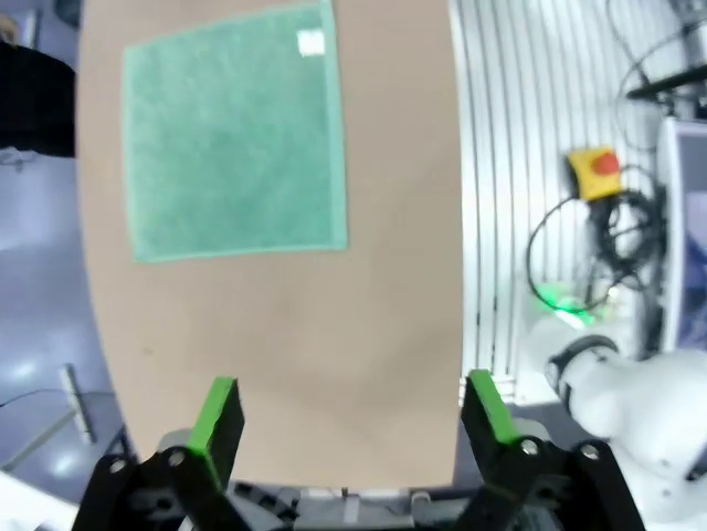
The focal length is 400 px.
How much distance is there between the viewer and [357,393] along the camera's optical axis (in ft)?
1.886

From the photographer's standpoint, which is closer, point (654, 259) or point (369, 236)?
point (369, 236)

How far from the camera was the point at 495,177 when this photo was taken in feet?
2.042

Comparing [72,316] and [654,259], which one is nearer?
[654,259]

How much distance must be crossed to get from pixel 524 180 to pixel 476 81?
184 mm

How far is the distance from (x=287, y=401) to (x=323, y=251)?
0.784ft

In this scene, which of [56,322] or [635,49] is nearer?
[635,49]

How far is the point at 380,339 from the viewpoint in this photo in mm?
552

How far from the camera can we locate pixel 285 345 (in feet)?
1.865

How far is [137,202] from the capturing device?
542mm

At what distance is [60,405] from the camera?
1801 millimetres

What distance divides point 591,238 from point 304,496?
5.801ft

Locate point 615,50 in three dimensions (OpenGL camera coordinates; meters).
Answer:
(0.487, 0.410, -0.540)

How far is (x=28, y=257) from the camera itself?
1607mm

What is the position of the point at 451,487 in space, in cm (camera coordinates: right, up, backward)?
(47.5, -101.8, -168.6)

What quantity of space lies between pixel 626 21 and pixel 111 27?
3.036 feet

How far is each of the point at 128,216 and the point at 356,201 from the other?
0.351 meters

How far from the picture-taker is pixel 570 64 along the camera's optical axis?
0.560 meters

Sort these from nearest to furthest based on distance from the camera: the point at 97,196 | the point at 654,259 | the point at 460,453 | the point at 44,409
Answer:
the point at 97,196
the point at 654,259
the point at 460,453
the point at 44,409

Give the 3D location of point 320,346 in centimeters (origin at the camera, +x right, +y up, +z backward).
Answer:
(-4.4, -10.4, -56.3)

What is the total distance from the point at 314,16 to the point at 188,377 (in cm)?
57.5

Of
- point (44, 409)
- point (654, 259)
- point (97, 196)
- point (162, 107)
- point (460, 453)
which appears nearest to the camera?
point (162, 107)

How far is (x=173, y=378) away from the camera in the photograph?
1.980 ft
